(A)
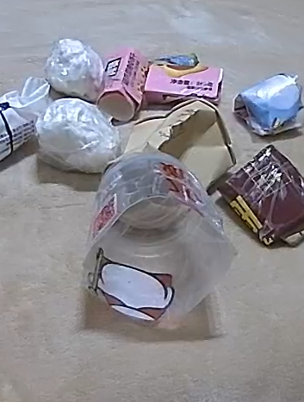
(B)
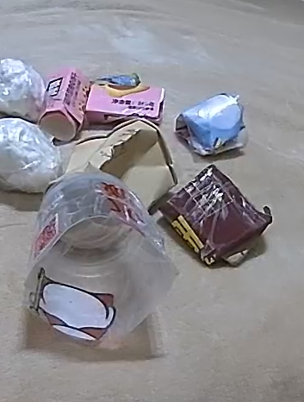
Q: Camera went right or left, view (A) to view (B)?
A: Right.
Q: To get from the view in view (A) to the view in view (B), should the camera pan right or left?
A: Right.
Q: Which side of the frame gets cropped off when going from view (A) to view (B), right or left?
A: Left.
